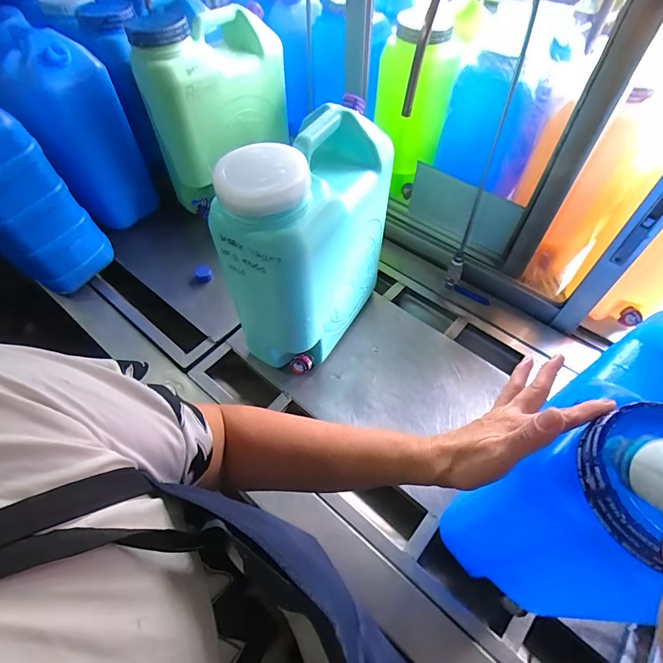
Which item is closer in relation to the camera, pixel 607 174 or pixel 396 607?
pixel 396 607

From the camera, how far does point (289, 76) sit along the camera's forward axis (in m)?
1.087

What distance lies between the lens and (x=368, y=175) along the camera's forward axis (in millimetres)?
632

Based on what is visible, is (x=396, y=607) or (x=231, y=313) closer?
(x=396, y=607)

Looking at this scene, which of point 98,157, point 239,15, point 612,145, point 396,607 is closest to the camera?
point 396,607

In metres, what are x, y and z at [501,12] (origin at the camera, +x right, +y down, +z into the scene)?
(0.353, -0.663, 0.819)

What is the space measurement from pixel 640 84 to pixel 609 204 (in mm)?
229

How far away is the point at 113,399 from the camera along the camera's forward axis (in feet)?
0.779

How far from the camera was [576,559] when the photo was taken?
35.4 centimetres

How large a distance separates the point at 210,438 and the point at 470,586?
0.570 m

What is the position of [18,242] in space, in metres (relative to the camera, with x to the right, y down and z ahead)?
(-0.638, -0.182, 0.804)

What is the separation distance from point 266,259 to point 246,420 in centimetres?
24.3

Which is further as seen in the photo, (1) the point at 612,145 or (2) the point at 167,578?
(1) the point at 612,145

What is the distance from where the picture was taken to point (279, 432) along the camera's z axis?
0.355 metres

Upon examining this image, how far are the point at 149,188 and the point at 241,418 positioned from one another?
3.099 ft

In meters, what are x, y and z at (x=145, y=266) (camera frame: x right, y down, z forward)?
(-0.520, -0.182, 1.099)

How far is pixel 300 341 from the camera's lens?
2.237ft

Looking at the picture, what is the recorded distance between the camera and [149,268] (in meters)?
1.093

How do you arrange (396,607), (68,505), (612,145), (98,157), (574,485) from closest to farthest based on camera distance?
1. (68,505)
2. (574,485)
3. (396,607)
4. (612,145)
5. (98,157)

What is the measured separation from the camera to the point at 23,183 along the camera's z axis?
761 millimetres

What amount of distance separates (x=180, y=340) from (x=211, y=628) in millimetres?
800

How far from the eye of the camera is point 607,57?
1.913 feet

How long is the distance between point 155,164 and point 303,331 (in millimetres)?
683
